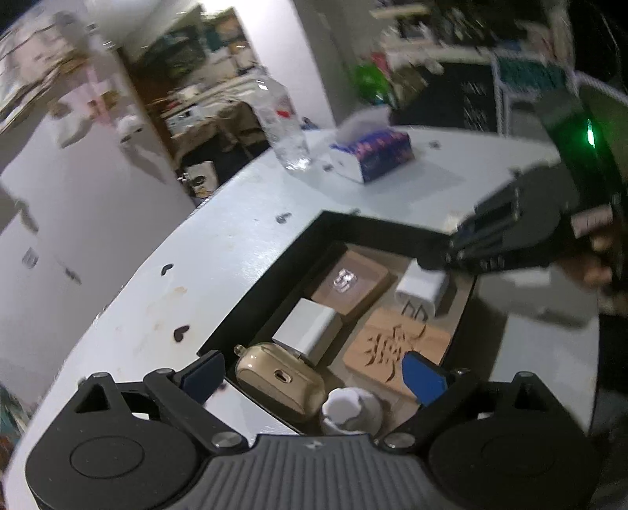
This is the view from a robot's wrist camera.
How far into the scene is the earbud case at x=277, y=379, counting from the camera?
208 mm
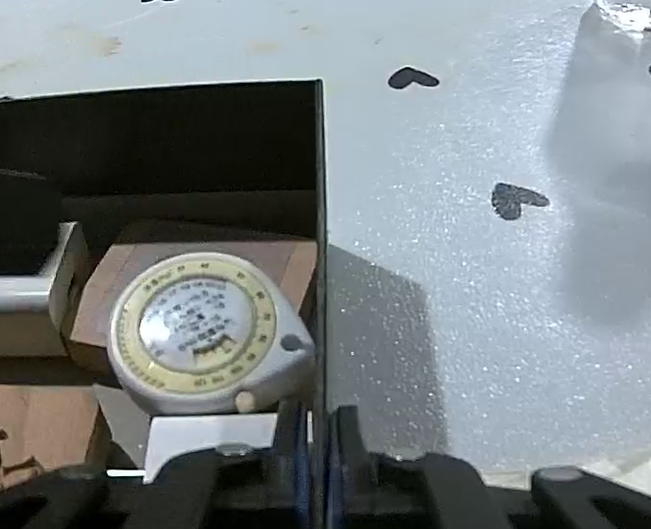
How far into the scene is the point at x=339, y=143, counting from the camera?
326 mm
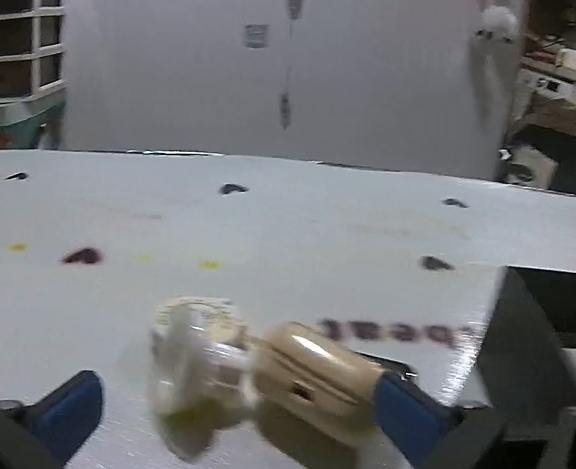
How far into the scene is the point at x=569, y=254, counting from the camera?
465 mm
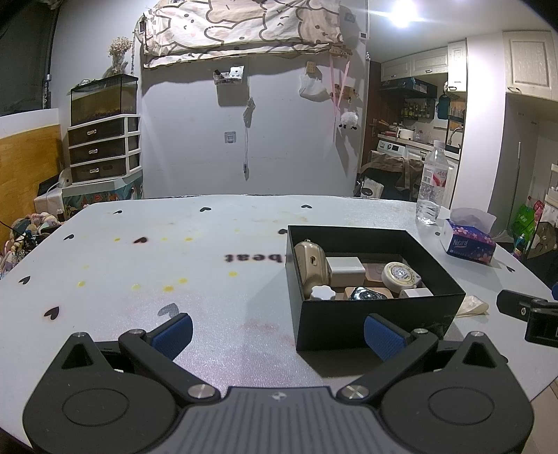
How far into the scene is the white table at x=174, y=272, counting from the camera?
375 mm
